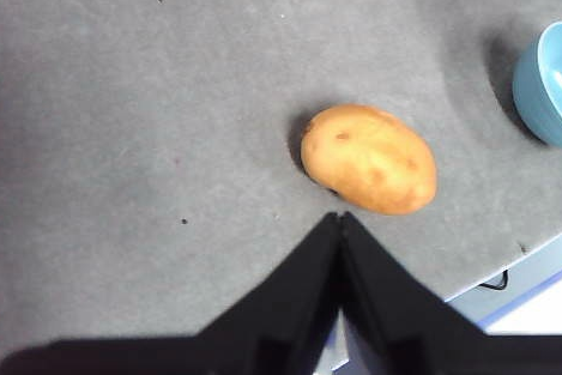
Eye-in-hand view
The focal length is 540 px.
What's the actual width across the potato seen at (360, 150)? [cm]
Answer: It's about 6.5 cm across.
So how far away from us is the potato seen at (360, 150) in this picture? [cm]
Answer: Maybe 34.2 cm.
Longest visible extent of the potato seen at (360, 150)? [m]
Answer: 0.097 m end to end.
